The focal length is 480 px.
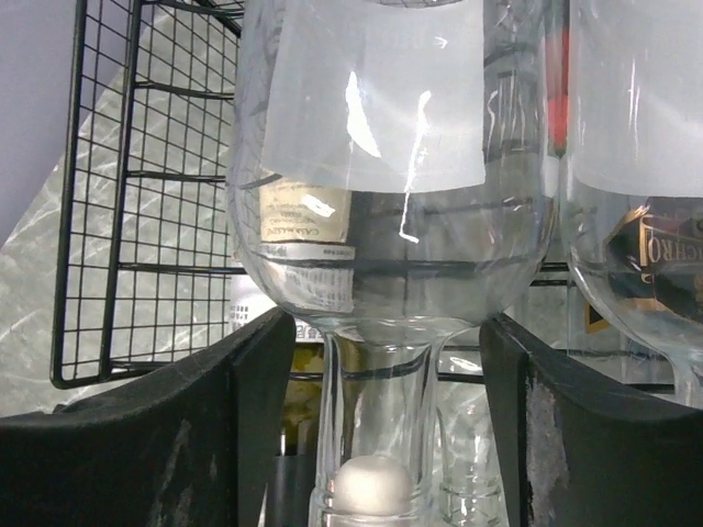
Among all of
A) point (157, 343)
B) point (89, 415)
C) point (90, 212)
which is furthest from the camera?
point (90, 212)

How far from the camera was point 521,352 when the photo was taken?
3.86 inches

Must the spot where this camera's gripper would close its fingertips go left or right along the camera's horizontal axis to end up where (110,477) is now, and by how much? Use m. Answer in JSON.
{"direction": "left", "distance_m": 0.041}

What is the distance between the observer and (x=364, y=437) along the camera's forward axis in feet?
0.419

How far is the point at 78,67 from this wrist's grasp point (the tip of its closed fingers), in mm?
158

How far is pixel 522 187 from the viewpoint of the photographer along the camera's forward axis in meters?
0.118

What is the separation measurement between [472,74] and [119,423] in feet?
0.330

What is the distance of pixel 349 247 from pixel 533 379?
2.10 inches

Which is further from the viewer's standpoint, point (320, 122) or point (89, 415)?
point (320, 122)

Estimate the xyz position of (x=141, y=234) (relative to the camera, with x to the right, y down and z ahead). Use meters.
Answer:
(-0.155, -0.022, 0.372)

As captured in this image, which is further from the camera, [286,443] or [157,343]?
[157,343]

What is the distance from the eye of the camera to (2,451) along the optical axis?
1.99 inches

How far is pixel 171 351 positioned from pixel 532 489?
31.3cm

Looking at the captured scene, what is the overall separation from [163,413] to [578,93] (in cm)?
13.1

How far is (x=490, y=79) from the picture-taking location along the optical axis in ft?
0.371

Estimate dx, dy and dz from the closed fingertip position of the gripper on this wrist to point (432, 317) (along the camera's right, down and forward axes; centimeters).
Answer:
(0.9, -0.4, -3.0)

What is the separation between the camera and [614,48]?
0.421 feet

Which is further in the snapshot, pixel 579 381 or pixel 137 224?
pixel 137 224

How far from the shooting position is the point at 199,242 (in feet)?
1.158

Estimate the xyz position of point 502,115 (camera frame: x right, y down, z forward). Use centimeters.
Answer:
(3.8, -3.7, 11.5)

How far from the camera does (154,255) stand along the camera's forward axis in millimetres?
367

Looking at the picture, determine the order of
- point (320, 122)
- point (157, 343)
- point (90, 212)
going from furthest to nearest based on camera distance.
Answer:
point (90, 212) > point (157, 343) > point (320, 122)

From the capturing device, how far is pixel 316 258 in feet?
0.392

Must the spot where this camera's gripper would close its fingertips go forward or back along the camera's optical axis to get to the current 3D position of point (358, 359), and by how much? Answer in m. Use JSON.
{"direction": "back", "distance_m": 0.020}

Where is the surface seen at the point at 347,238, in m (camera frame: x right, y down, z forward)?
(-0.001, -0.006, 0.118)

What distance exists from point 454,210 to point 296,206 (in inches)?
1.52

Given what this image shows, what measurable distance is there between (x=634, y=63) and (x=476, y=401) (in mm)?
201
